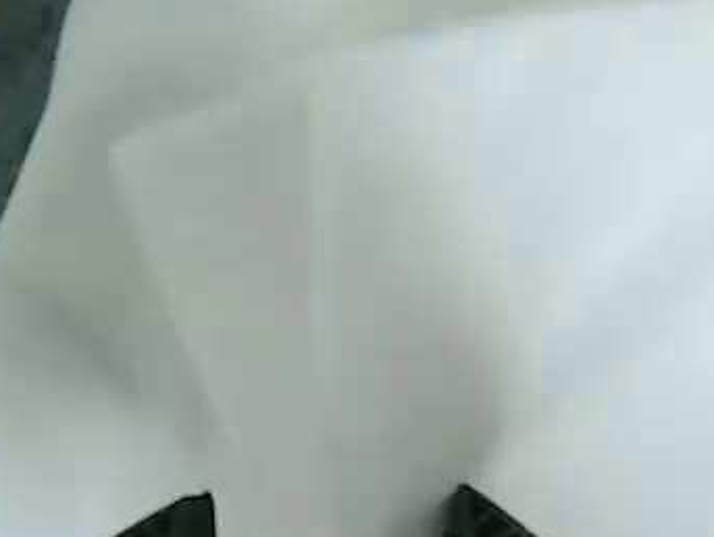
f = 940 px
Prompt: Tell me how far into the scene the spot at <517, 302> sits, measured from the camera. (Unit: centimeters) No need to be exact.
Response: 14

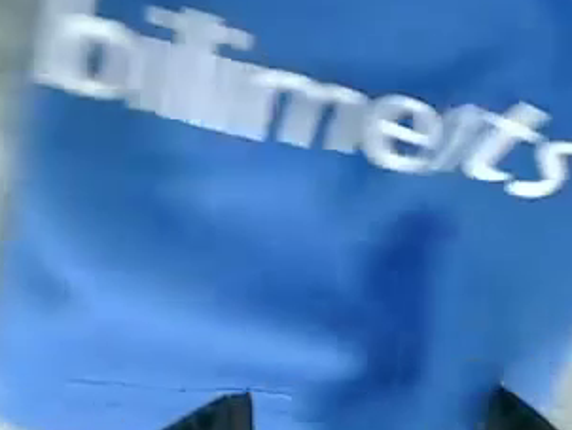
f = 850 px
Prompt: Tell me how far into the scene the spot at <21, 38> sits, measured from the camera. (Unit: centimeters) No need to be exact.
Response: 16

